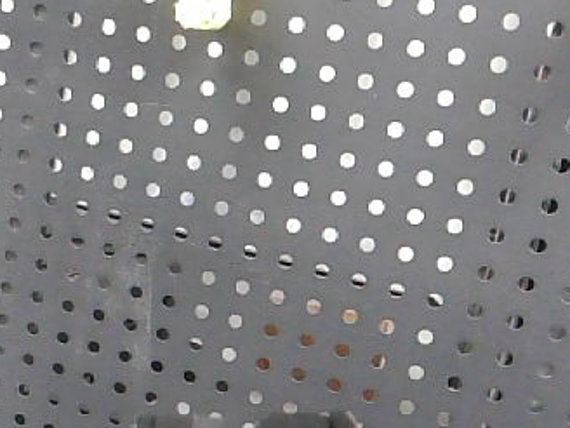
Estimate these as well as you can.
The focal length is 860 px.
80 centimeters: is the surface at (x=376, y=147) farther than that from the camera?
no

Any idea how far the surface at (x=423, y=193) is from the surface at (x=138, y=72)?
12.9 centimeters

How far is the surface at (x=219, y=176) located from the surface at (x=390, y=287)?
8.5 centimeters

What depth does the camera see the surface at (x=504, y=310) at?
34.8 centimeters

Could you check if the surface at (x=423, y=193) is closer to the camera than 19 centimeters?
no

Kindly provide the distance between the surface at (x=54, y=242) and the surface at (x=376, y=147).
15.0 centimeters

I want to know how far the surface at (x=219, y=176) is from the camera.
36.4 centimeters

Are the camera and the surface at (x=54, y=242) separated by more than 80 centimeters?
no

